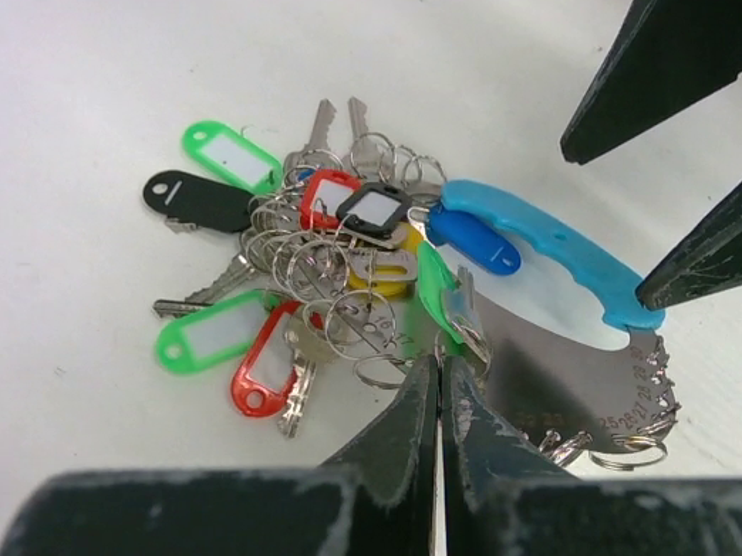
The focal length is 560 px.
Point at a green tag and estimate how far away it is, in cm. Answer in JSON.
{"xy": [228, 154], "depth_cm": 24.3}
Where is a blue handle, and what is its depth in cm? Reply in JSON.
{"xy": [613, 282], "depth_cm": 21.1}
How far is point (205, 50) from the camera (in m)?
0.26
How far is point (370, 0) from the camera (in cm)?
29.5
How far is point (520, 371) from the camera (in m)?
0.16
